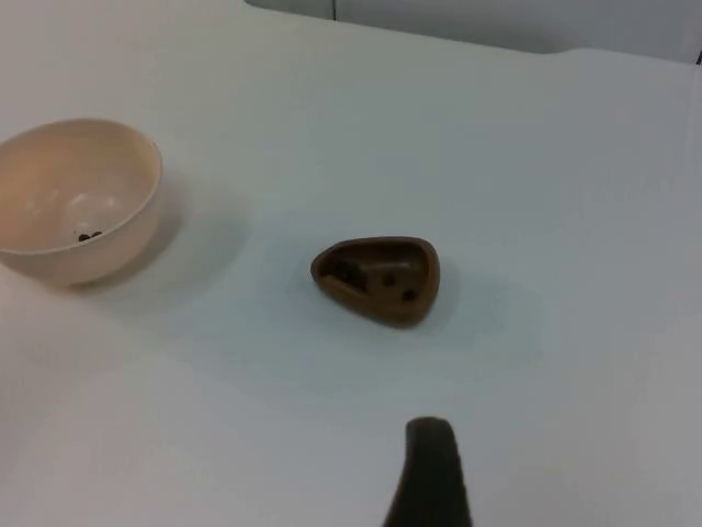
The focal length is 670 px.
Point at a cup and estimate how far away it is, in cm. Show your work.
Location: (376, 278)
Edge pixels: (315, 281), (439, 281)
Apparent span = 439 - 315 = 124 px
Actual span ~ 8.8 cm
Depth = focal length * actual span / apparent span = 670 * 8.8 / 124 = 47.5 cm
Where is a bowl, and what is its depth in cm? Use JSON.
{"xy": [76, 199], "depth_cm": 55.7}
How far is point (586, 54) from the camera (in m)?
0.70
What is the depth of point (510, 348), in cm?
46.2
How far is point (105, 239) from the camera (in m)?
0.45
